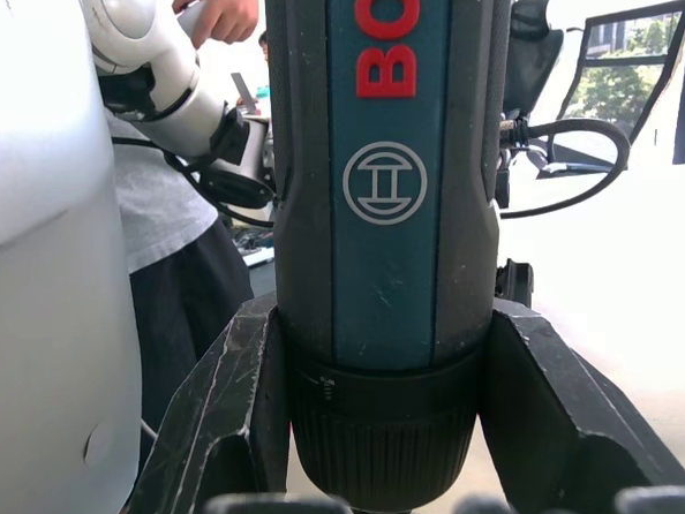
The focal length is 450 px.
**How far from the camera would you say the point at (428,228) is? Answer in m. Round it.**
Approx. 0.07 meters

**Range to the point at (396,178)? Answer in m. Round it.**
Approx. 0.06 meters

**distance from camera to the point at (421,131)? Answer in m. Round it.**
Approx. 0.06 meters

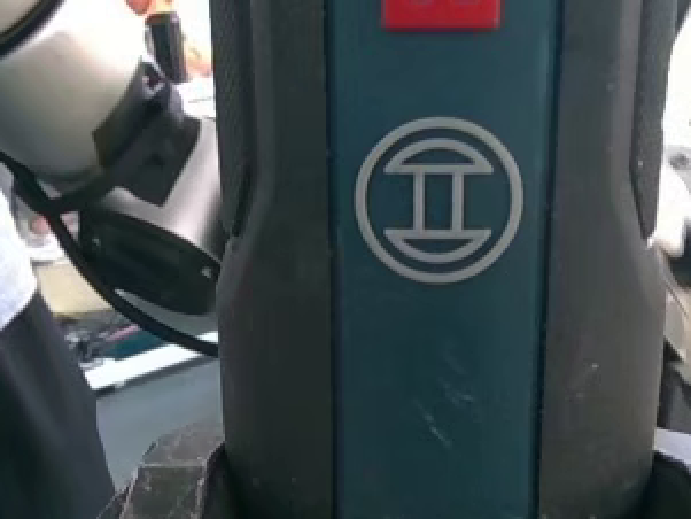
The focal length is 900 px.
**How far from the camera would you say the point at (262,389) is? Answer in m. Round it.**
Approx. 0.07 meters

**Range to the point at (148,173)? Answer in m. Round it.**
Approx. 0.30 meters

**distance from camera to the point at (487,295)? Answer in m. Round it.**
Approx. 0.07 meters

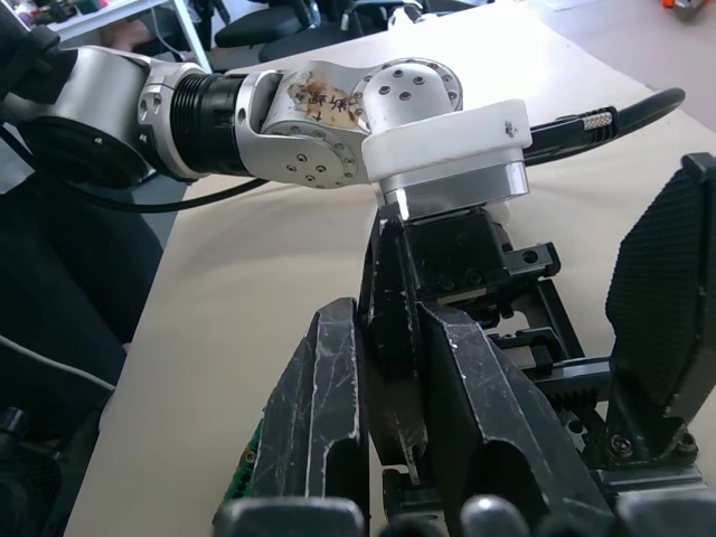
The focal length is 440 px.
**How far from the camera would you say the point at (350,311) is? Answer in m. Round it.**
Approx. 0.08 meters

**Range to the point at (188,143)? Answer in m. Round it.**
Approx. 0.24 meters

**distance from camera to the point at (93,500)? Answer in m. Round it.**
Approx. 0.20 meters

